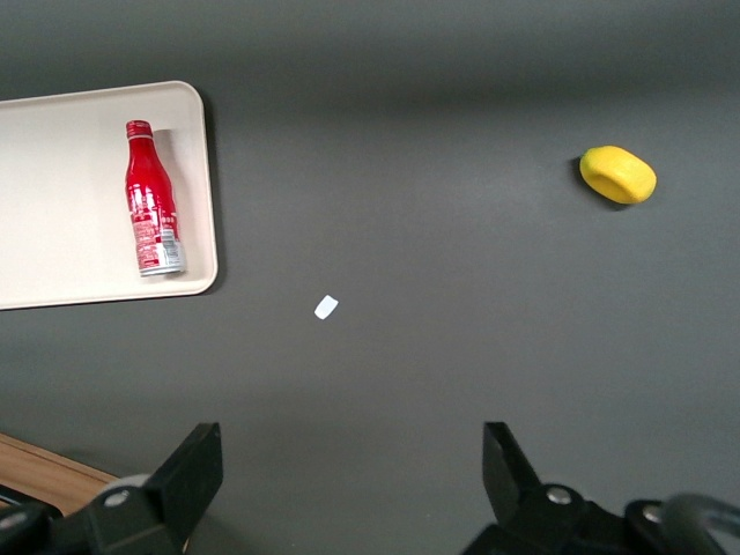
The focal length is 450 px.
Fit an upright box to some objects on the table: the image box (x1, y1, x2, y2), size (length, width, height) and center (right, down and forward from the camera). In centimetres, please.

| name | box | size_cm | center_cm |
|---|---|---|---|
| yellow lemon | [579, 146, 657, 204] | [8.0, 4.8, 5.3] | [27.6, -11.6, 50.4] |

